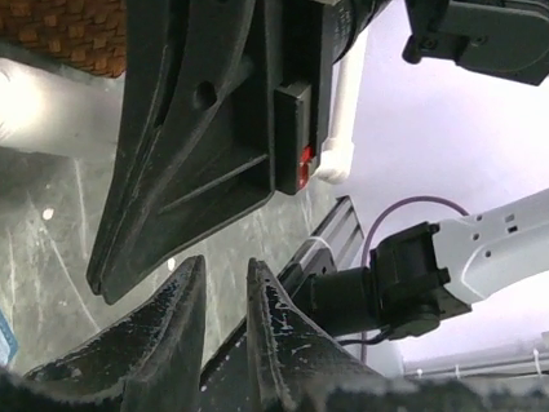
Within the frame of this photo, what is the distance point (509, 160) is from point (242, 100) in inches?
24.69

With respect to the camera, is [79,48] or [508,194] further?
[508,194]

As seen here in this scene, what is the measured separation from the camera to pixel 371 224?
2.745ft

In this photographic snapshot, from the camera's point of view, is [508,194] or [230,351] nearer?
[230,351]

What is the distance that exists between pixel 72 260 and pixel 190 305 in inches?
7.90

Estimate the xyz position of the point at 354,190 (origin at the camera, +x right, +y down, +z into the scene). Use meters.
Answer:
(0.117, -0.023, 0.828)

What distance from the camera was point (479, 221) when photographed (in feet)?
1.552

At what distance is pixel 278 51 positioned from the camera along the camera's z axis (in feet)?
0.620

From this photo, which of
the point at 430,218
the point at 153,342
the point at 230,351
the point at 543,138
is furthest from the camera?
the point at 430,218

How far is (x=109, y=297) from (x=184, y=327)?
101 millimetres

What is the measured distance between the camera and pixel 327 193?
29.30 inches

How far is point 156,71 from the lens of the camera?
0.183m

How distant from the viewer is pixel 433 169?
77.9cm

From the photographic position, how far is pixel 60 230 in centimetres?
28.7

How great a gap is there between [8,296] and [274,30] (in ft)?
0.558

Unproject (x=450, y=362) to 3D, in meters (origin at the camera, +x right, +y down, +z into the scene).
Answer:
(0.261, 0.233, 0.842)

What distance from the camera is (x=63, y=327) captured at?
0.273 m

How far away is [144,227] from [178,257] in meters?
0.191

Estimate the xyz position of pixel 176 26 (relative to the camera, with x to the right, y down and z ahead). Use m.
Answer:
(-0.032, -0.058, 0.179)

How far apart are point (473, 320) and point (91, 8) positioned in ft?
2.404

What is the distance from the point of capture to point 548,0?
24.4cm

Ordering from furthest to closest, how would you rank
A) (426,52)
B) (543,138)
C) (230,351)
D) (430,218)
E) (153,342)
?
(430,218)
(543,138)
(230,351)
(426,52)
(153,342)

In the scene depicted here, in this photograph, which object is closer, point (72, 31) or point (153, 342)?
point (153, 342)
